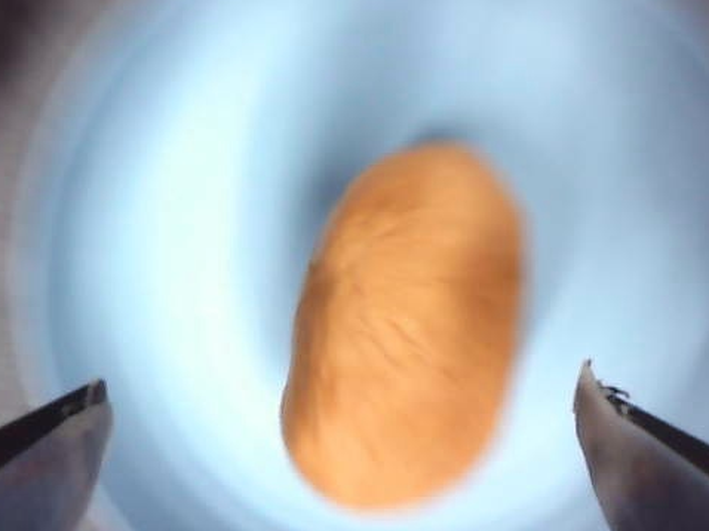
> Where does the plate at (175, 212) sit laterally compared with the fingertips in centimetres? Round it.
left by 5 centimetres
> find the forward offset of the plate at (175, 212) from the fingertips along the tool axis
Report lengths in centimetres. Round it.
roughly 7 centimetres
> How big a vertical shift, in the gripper frame, aims the gripper at the plate at (175, 212) in centimetres? Round it.
up by 2 centimetres
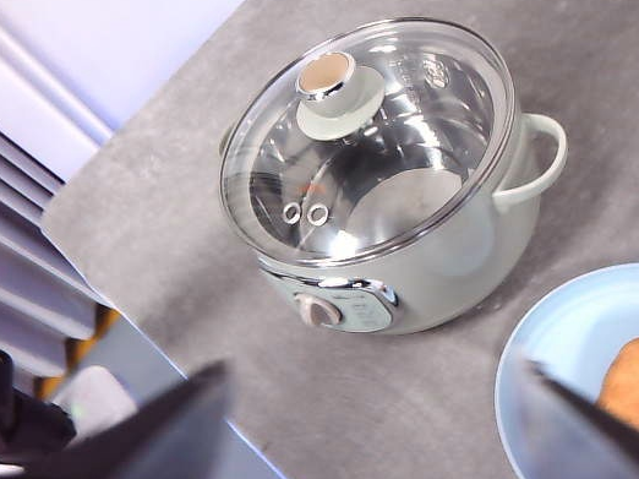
> Where does the steamer at (463, 252) sit laterally compared with the fingertips in centimetres? Round it.
right by 6 centimetres
> find the forward offset of the steamer at (463, 252) from the fingertips along the tool axis
Report lengths in centimetres. Round it.
roughly 25 centimetres
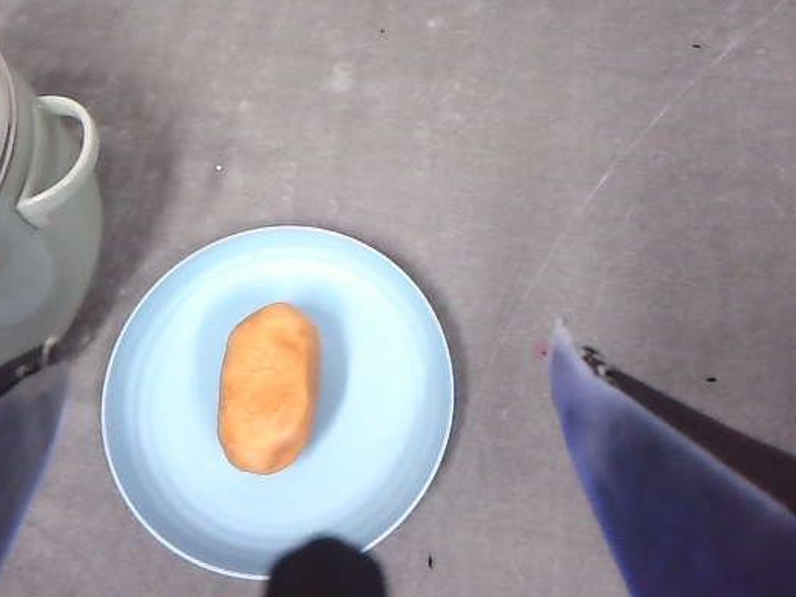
> Where does the potato sit laterally compared with the fingertips in centimetres? Round it.
left by 2 centimetres
> find the forward offset of the plate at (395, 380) from the fingertips along the tool axis
Report lengths in centimetres. Round it.
roughly 23 centimetres
